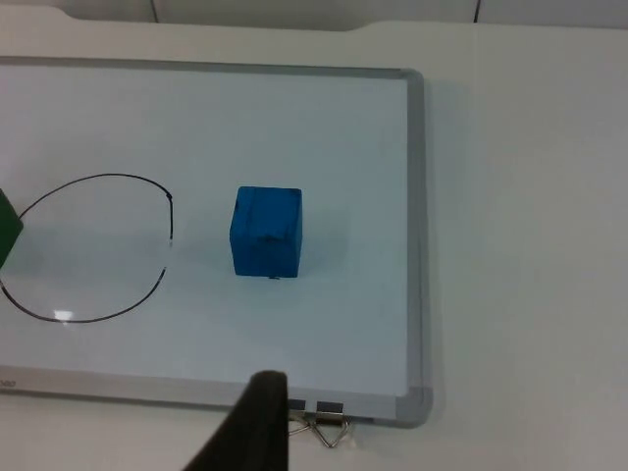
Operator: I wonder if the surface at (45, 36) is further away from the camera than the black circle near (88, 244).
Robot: Yes.
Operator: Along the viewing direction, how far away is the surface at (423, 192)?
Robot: 20.3 in.
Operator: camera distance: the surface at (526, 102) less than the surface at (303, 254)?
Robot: No.
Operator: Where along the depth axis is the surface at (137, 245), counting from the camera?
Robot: 19.2 in.
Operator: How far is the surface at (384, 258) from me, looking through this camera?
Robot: 18.5 in.
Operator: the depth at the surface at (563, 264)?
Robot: 18.4 in.
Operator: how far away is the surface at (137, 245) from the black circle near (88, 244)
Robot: 1.6 in.
